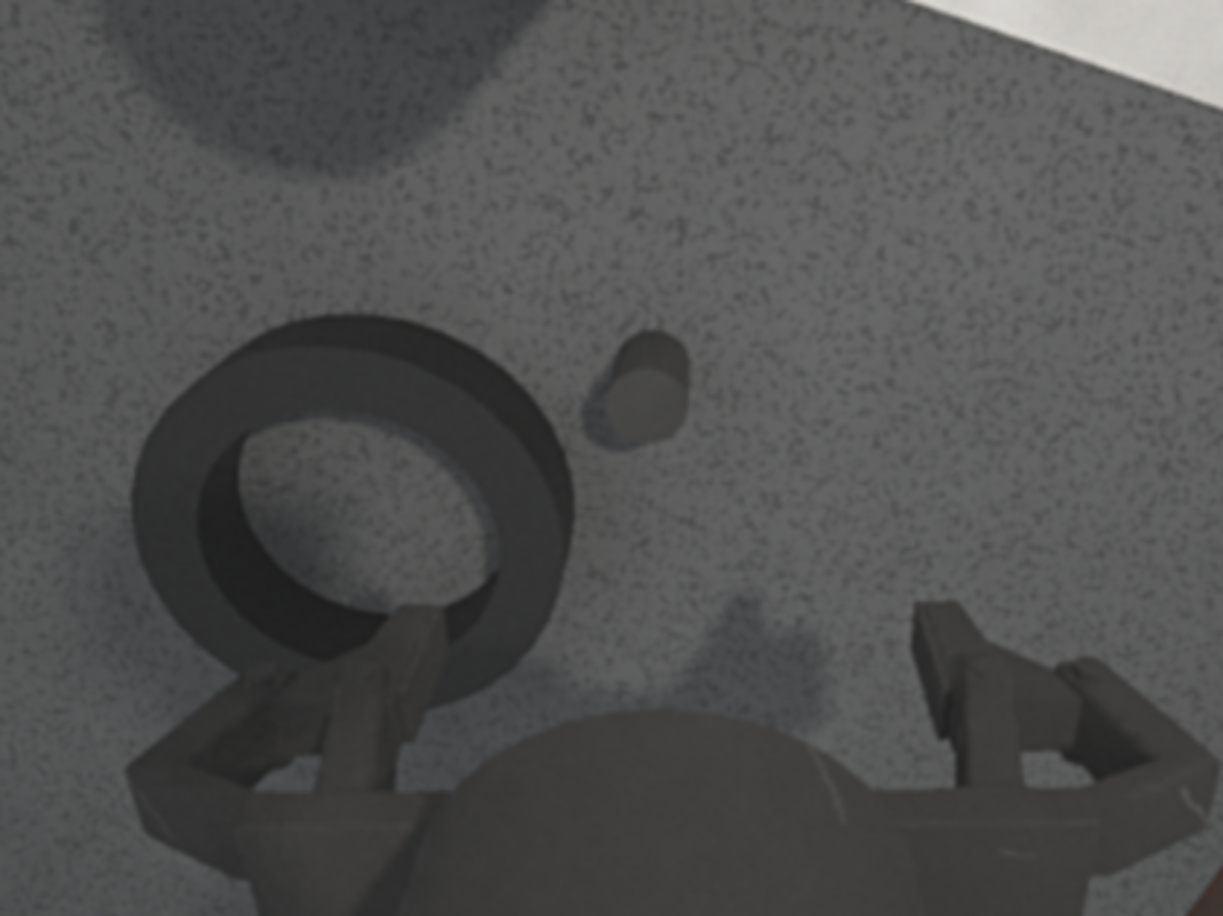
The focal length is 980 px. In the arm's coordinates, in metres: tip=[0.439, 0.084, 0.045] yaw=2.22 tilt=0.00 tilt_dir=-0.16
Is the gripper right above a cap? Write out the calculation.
Cap: pixel (649, 386)
Where the gripper would land: (689, 398)
Offset right in the picture ≈ -0.009 m
Offset up in the picture ≈ 0.015 m
Picture right, in the arm's axes = (cos(yaw), sin(yaw)) = (cos(2.22), sin(2.22)) = (-0.605, 0.797)
Picture up, in the arm's axes = (-sin(yaw), cos(yaw)) = (-0.797, -0.605)
Move = offset right × picture right + offset up × picture up = -0.009 × (-0.605, 0.797) + 0.015 × (-0.797, -0.605) = (-0.007, -0.016) m
Goal = tip + move = (0.439, 0.084) + (-0.007, -0.016) = (0.432, 0.068) m
Distance to move = √((-0.007)² + (-0.016)²) = 0.017 m
Lined up (within 0.02 m)? 0.017 < 0.02, so yes
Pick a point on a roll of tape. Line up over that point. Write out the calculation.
Roll of tape: pixel (375, 377)
Where the gripper would land: (689, 398)
Offset right in the picture ≈ -0.073 m
Offset up in the picture ≈ 0.016 m
Picture right, in the arm's axes = (cos(yaw), sin(yaw)) = (cos(2.22), sin(2.22)) = (-0.605, 0.797)
Picture up, in the arm's axes = (-sin(yaw), cos(yaw)) = (-0.797, -0.605)
Move = offset right × picture right + offset up × picture up = -0.073 × (-0.605, 0.797) + 0.016 × (-0.797, -0.605) = (0.031, -0.068) m
Goal = tip + move = (0.439, 0.084) + (0.031, -0.068) = (0.470, 0.016) m
Distance to move = √(0.031² + (-0.068)²) = 0.075 m
Lined up to begin with (within 0.02 m)? 0.075 ≥ 0.02, so no
